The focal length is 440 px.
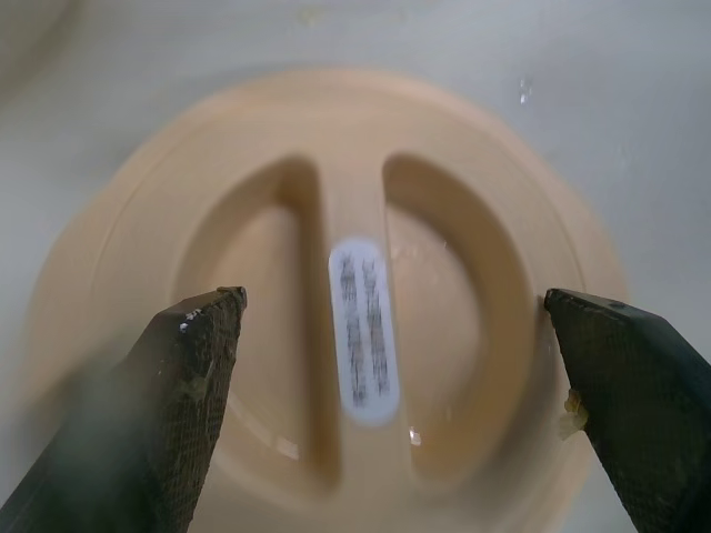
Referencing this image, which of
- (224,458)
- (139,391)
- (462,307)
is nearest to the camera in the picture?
(139,391)

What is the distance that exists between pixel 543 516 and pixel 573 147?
10.6 cm

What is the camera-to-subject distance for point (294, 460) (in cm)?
8.9

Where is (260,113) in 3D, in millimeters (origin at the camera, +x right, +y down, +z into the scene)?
(-23, -37, 106)

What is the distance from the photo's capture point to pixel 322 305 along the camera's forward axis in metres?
0.097

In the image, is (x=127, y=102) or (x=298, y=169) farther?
(x=127, y=102)

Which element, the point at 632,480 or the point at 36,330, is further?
the point at 36,330

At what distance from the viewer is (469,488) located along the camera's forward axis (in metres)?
0.089

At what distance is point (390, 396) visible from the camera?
0.088m

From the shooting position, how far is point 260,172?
0.334 ft

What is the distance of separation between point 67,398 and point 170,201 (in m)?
0.047

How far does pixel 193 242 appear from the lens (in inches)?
3.87

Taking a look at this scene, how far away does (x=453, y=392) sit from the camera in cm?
10.2

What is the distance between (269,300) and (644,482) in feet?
0.257

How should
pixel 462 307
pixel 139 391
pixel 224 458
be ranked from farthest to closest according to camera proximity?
1. pixel 462 307
2. pixel 224 458
3. pixel 139 391

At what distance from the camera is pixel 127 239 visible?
0.316 feet

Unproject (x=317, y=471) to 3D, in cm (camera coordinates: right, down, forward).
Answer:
(-0.7, 4.1, 8.7)

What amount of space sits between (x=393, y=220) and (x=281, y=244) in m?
0.029

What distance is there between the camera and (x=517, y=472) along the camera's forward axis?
91 mm

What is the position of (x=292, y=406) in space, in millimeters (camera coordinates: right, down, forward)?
(-13, 30, 94)

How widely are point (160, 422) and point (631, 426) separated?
0.074m

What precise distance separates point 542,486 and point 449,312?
43mm
